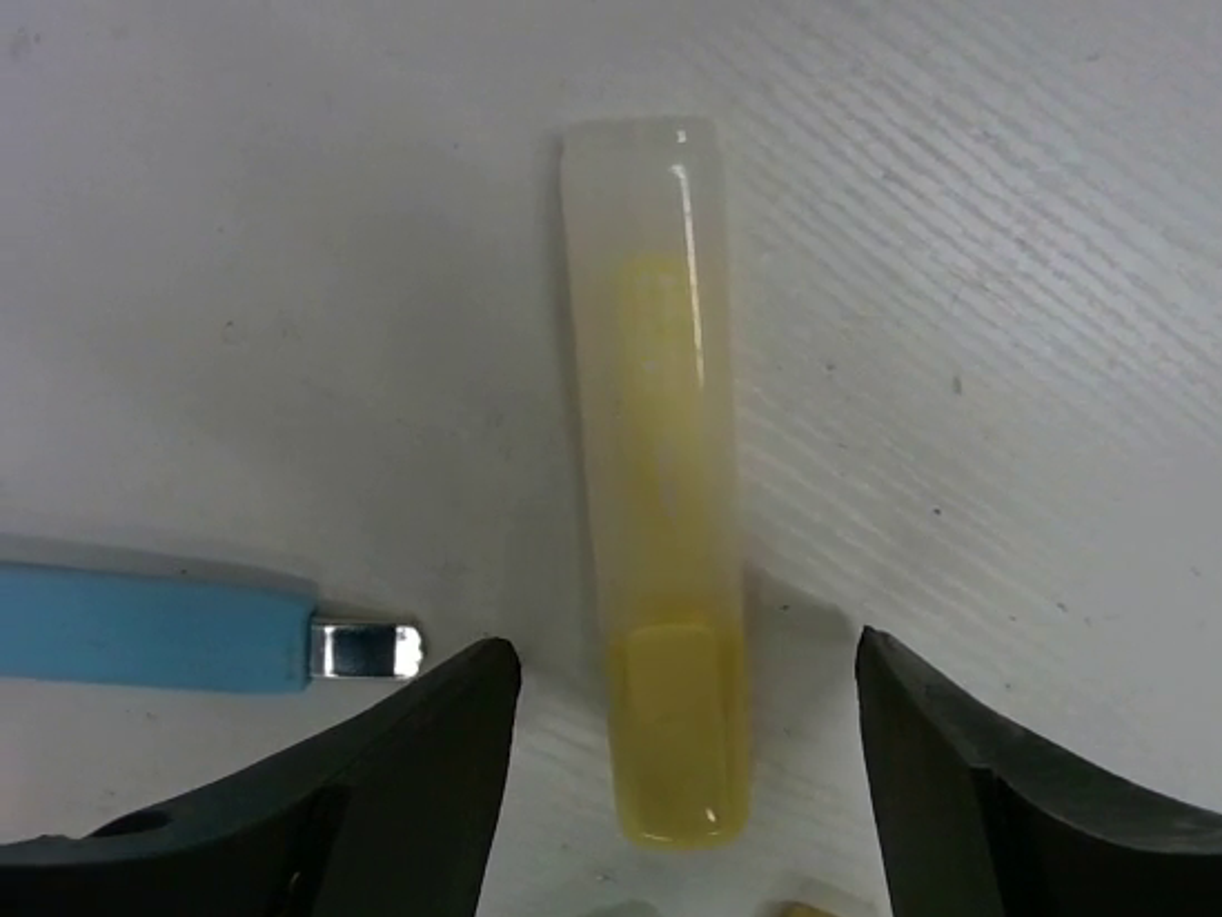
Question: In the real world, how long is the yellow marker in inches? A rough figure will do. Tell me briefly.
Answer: Looks like 5 inches.

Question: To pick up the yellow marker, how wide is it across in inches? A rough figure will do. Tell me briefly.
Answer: roughly 1 inch

